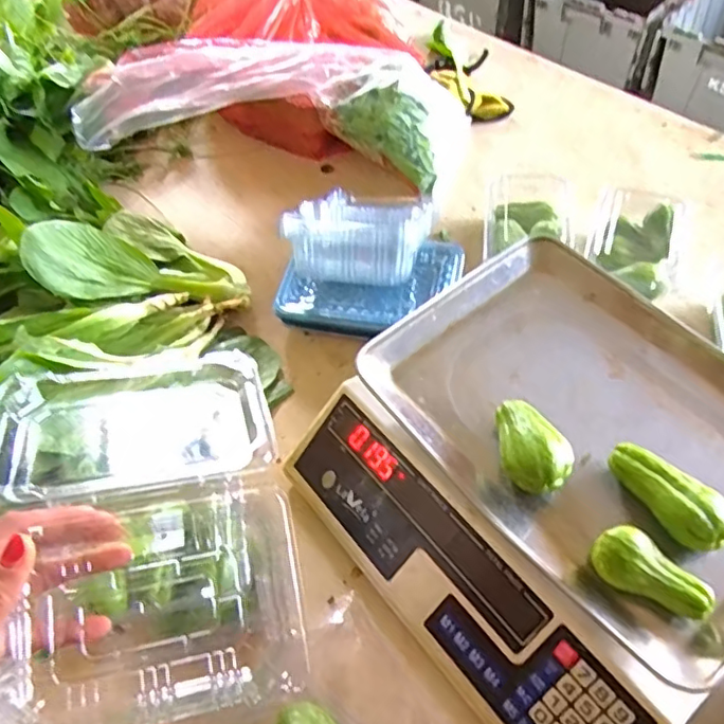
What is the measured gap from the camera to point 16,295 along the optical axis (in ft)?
2.144

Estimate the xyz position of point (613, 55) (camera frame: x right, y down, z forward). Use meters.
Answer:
(0.818, -0.997, 1.994)

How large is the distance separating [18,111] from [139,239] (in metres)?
0.254

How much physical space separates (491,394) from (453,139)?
45.4 centimetres

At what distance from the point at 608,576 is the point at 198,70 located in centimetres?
74.9

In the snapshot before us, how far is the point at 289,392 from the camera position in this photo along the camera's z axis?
2.076 feet

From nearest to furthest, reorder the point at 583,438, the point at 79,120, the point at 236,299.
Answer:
the point at 583,438 < the point at 236,299 < the point at 79,120

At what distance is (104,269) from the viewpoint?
63.4 cm

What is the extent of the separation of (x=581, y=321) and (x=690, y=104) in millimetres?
1772

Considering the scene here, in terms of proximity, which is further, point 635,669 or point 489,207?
point 489,207

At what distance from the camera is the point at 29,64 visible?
2.744 ft

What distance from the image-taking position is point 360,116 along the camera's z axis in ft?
2.484

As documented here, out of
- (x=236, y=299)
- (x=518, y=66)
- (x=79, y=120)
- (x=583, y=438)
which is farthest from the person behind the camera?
(x=518, y=66)

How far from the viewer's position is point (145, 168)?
880mm

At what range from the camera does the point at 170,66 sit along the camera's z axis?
2.552 feet

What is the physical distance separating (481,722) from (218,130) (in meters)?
0.828

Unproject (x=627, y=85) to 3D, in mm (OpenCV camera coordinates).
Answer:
(870, -908, 2012)

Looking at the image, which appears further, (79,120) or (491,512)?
(79,120)

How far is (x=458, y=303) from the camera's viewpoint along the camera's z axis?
0.552 metres

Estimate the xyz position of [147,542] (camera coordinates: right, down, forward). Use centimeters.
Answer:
(-14.3, 12.0, 40.8)

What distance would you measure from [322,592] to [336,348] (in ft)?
0.825

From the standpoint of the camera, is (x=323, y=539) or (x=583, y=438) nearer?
(x=583, y=438)

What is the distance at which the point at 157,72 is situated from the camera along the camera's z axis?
77.4cm
